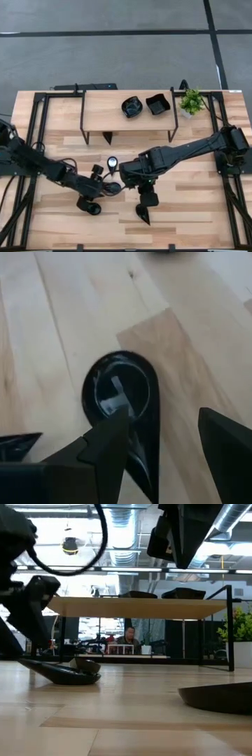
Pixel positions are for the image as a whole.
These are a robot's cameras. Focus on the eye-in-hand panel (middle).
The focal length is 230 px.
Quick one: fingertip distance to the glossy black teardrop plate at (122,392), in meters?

My estimate: 0.044 meters.

